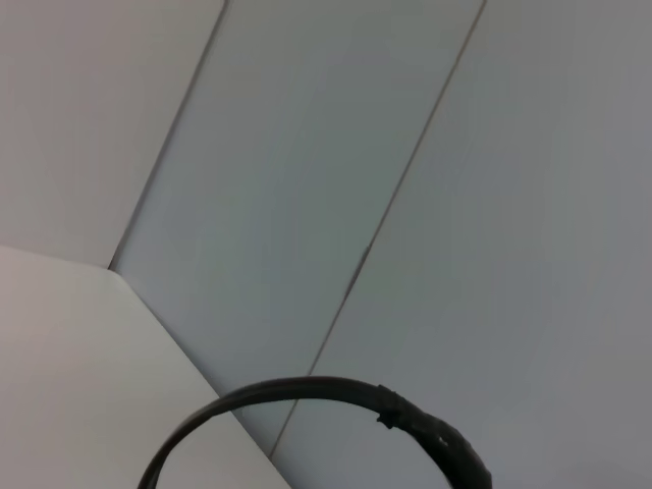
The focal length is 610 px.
### What's the distance from my viewpoint to the spot at x=294, y=359? Roughly is fine. Use a full sentence.
Relative to the camera, the spot at x=294, y=359 sits at a depth of 0.54 m.

### Taking depth into account, what's the distance between the wall panels at x=408, y=153 and the spot at x=41, y=42? Roughly is fine. Use a full sentence.
As the crow flies, the wall panels at x=408, y=153 to the spot at x=41, y=42 is 0.41 m.

### Tell me the distance from the camera to the wall panels at x=408, y=153. Roughly is fine. Use a full sentence.
The camera is separated from the wall panels at x=408, y=153 by 0.50 m.

### How far is the spot at x=468, y=289 from where the picture was taken? Roughly is fine. Use a full sentence.
From where the picture was taken, the spot at x=468, y=289 is about 0.44 m away.

